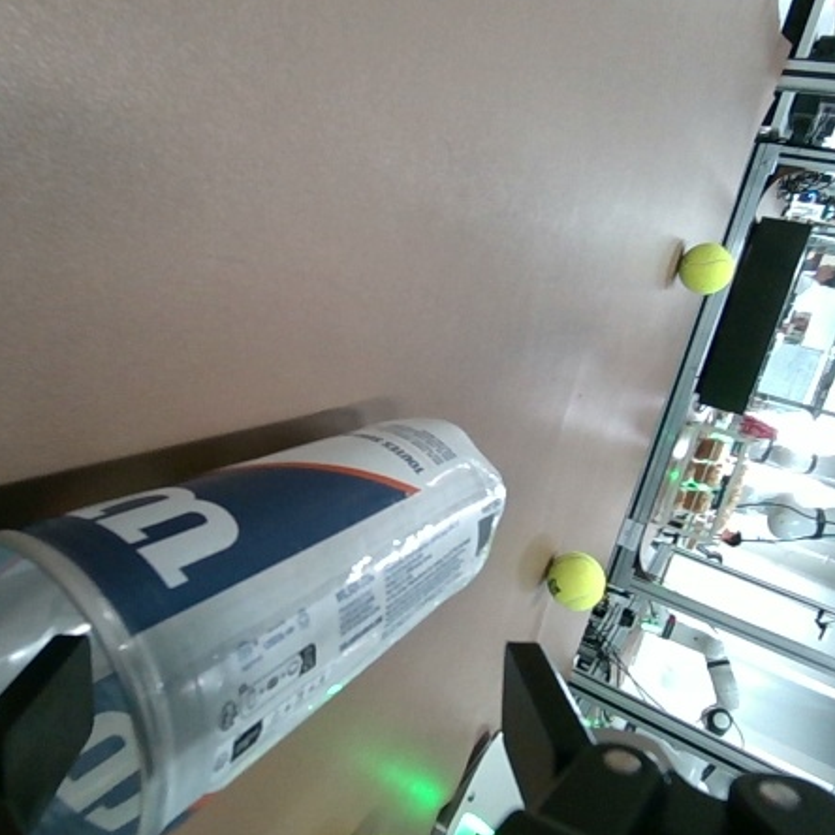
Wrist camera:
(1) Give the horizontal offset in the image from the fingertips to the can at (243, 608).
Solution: left by 0.5 in
